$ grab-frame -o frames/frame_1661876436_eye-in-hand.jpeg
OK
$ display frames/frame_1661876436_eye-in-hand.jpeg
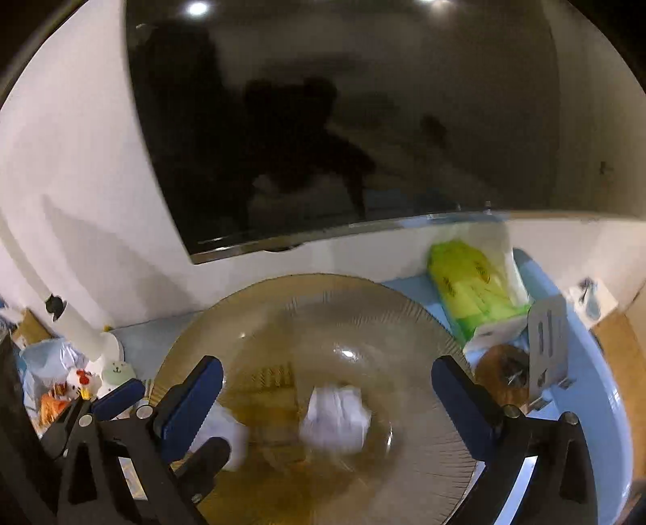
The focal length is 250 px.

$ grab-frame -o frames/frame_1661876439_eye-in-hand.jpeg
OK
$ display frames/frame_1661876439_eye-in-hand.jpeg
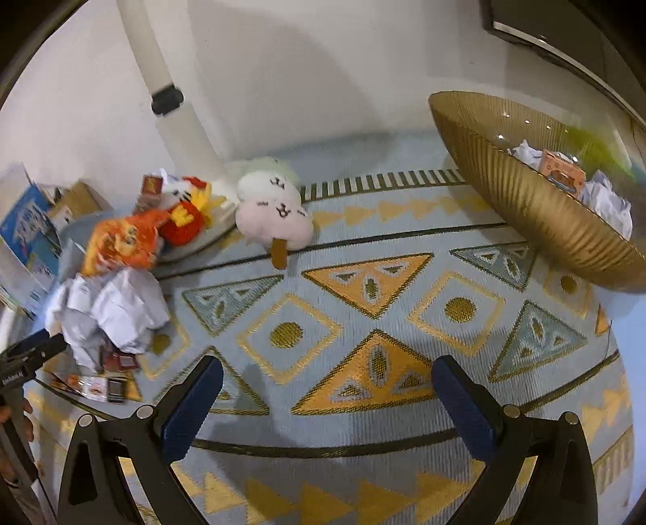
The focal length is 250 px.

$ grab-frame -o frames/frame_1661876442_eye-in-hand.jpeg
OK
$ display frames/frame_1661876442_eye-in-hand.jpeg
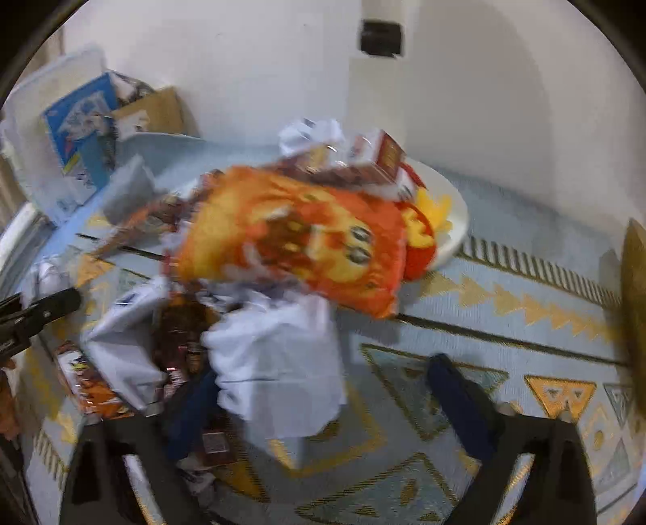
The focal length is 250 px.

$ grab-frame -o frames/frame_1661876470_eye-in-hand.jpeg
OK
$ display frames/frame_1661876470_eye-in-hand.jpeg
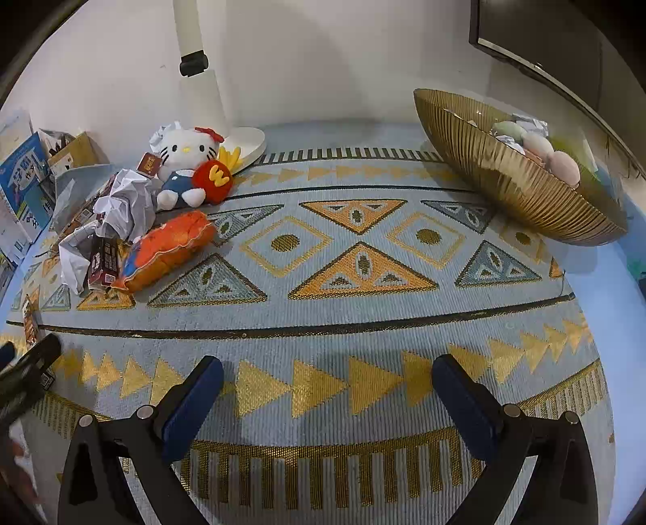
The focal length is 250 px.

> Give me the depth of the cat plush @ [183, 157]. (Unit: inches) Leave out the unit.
6.0
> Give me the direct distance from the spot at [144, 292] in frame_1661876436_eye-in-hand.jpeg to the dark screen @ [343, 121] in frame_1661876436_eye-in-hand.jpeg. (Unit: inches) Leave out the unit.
12.9
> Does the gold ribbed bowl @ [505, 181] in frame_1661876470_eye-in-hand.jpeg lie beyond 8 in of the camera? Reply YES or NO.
NO
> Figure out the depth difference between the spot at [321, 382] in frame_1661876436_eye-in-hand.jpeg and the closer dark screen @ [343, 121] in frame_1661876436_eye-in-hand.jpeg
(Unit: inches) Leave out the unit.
5.2
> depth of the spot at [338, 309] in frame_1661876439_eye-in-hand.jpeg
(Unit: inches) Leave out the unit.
4.8
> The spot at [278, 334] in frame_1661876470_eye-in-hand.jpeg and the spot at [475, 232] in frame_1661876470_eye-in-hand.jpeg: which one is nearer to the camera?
spot at [278, 334] in frame_1661876470_eye-in-hand.jpeg
